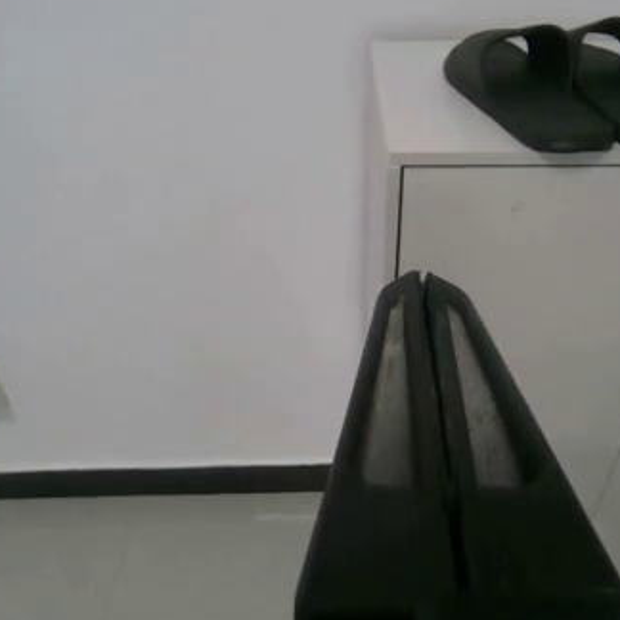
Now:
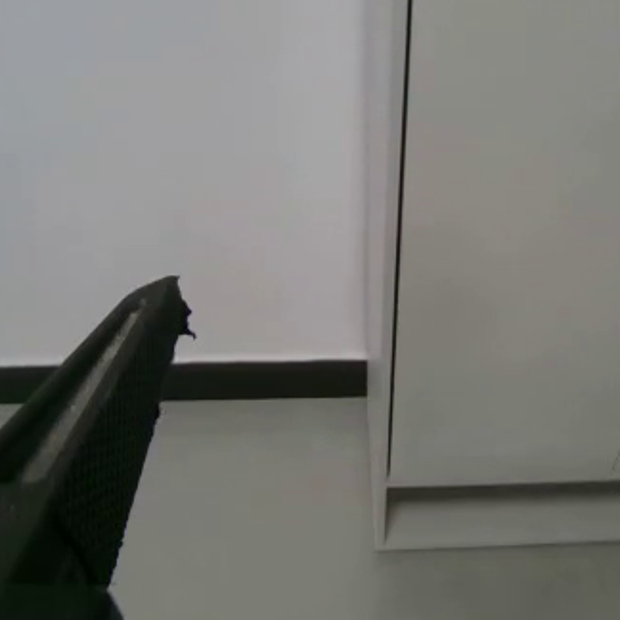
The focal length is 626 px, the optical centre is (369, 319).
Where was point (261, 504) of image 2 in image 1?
[273, 588]
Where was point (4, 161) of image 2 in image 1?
[64, 325]
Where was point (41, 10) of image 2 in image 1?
[100, 223]
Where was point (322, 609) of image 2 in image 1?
out of view
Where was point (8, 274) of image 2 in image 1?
[62, 403]
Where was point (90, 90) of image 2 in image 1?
[137, 276]
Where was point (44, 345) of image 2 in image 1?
[89, 452]
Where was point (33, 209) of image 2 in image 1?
[85, 357]
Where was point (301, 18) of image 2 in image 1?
[310, 226]
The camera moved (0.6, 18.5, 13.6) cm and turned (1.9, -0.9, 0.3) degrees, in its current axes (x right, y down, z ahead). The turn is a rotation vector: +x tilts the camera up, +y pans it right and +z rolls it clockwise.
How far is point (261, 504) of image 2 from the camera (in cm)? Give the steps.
In image 1: (273, 588)
Lens distortion: small
Without the rotation = (273, 588) rotated by (-1.9, 0.9, -0.3) degrees = (283, 613)
Parallax in y = 613 - 504 = 109 px
Pixels from centre = 613 - 319 = 294 px
Depth = (focal length * move down - pixels from centre * move ahead) / parallax = (626 * 18.5 - 294 * 13.6) / 109 = (11581 - 3998.4) / 109 = 7582.6 / 109 = 69.6 cm
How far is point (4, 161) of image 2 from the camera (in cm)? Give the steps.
In image 1: (64, 325)
Lens distortion: small
Without the rotation = (64, 325) rotated by (-1.9, 0.9, -0.3) degrees = (76, 347)
Parallax in y = 347 - 161 = 186 px
Pixels from centre = 347 - 319 = 28 px
Depth = (focal length * move down - pixels from centre * move ahead) / parallax = (626 * 18.5 - 28 * 13.6) / 186 = (11581 - 380.8) / 186 = 11200.2 / 186 = 60.2 cm
